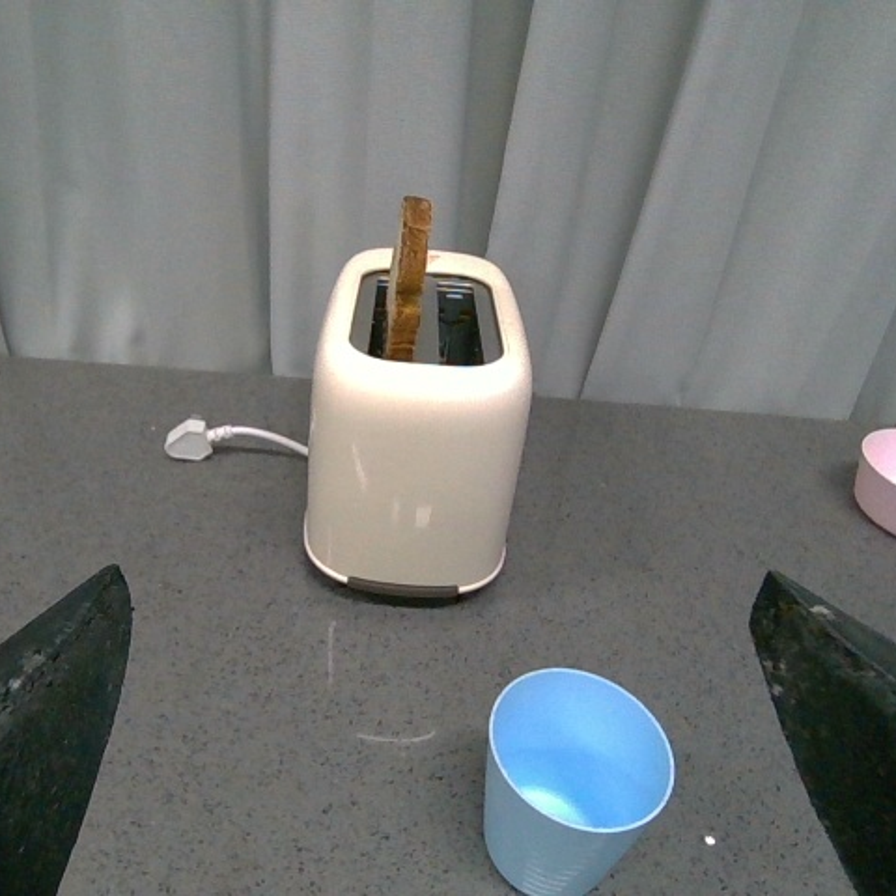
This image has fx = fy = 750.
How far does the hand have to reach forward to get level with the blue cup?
About 157 mm along the axis.
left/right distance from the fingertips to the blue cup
From here, 93 mm right.
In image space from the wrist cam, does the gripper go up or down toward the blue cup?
Down, in the camera frame.
